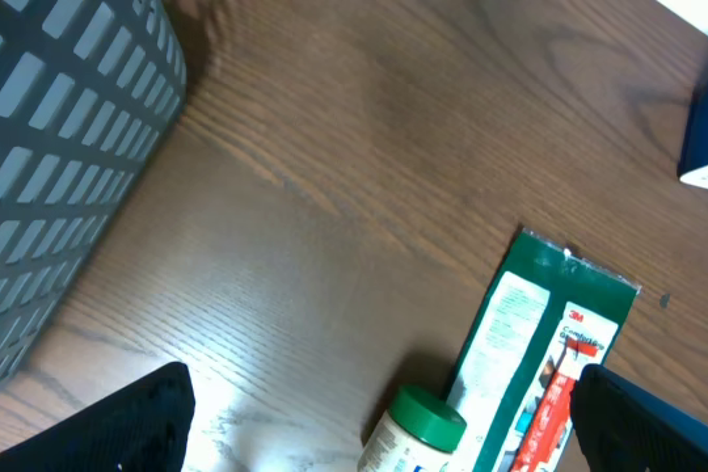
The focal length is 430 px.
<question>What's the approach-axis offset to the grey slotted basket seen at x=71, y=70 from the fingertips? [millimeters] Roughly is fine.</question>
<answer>129 mm</answer>
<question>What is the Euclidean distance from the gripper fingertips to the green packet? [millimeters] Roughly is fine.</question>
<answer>361 mm</answer>
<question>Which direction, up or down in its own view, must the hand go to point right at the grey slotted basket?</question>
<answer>up</answer>
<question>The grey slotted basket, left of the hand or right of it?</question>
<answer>left</answer>
